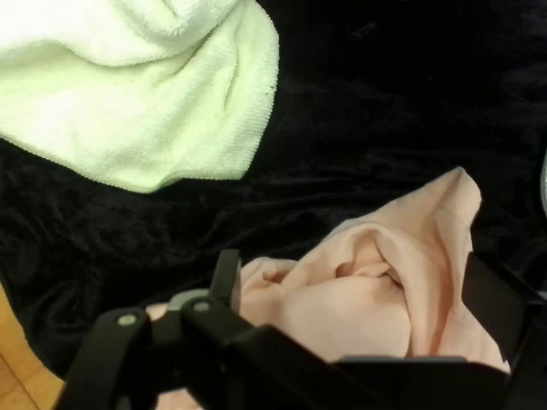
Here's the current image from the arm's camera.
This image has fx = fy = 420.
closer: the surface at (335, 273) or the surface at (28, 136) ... the surface at (335, 273)
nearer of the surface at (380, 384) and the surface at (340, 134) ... the surface at (380, 384)
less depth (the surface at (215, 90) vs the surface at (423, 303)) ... the surface at (423, 303)
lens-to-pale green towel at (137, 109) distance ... 25.9 cm
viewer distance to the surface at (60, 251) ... 26.8 cm
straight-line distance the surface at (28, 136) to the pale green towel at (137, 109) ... 7.3 cm
